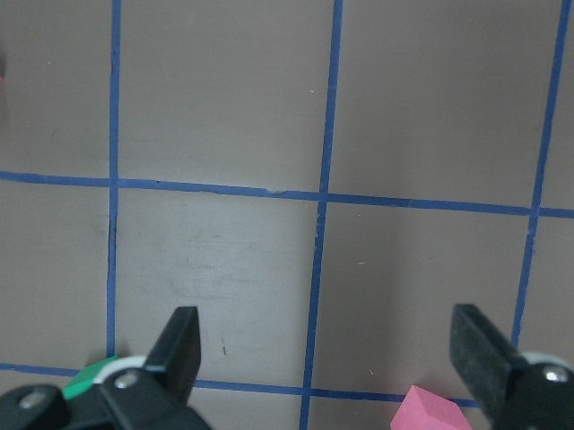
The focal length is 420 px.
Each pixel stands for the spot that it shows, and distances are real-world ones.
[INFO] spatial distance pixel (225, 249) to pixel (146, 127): 16.3 cm
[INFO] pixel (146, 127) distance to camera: 46.9 cm
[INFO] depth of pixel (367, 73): 45.7 cm
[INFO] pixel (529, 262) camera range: 48.0 cm
